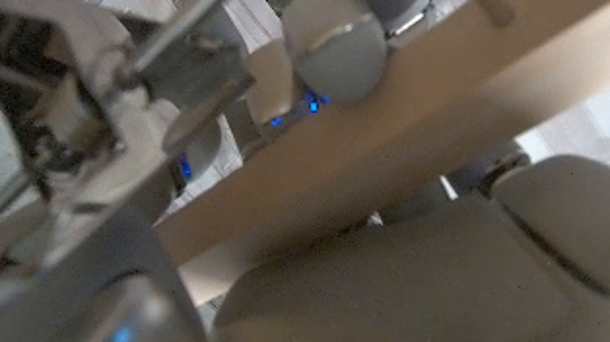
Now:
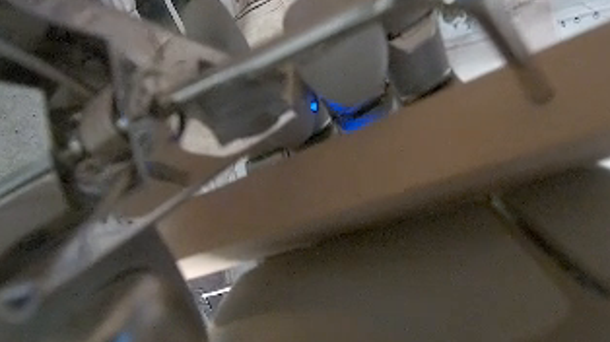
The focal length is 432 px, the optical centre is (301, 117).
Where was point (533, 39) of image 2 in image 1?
hidden
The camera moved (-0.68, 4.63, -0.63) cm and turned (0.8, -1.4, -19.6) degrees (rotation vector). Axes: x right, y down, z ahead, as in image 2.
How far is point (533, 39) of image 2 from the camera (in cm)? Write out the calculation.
In image 1: hidden, so can't triangulate
Estimated depth ≈ 31.6 cm
